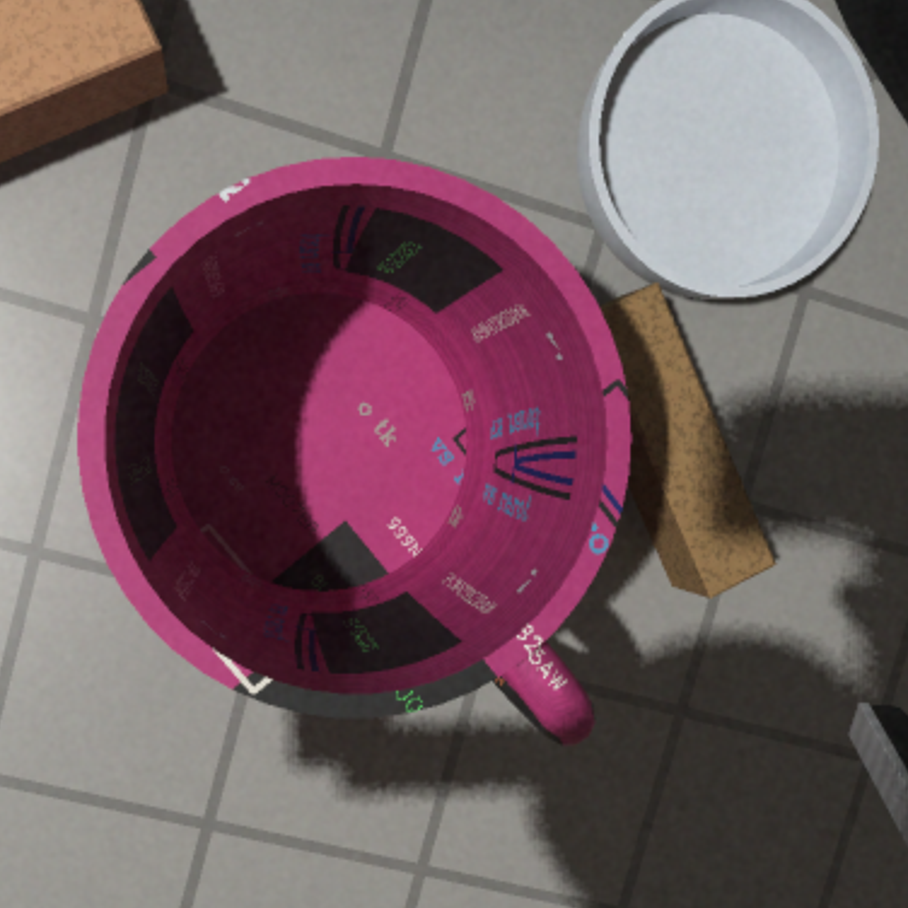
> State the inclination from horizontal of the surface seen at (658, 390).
0°
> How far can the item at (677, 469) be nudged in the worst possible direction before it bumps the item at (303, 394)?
2.0 cm
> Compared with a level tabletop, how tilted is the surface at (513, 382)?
84°
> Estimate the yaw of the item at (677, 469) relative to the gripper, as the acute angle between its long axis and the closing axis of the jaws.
64°
